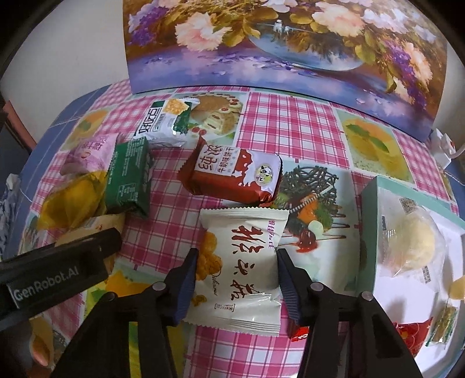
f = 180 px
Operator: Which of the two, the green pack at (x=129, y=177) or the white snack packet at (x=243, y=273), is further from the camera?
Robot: The green pack.
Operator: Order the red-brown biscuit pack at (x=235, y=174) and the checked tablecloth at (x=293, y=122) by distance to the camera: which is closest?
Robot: The red-brown biscuit pack.
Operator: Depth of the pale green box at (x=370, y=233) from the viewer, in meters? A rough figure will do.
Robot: About 0.11 meters.
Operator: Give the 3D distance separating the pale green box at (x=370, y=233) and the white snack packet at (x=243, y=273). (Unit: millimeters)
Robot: About 103 millimeters.
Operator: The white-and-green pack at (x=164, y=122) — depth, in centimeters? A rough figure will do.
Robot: About 17 centimeters.
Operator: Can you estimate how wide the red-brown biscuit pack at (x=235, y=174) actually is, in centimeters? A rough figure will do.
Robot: About 4 centimeters.
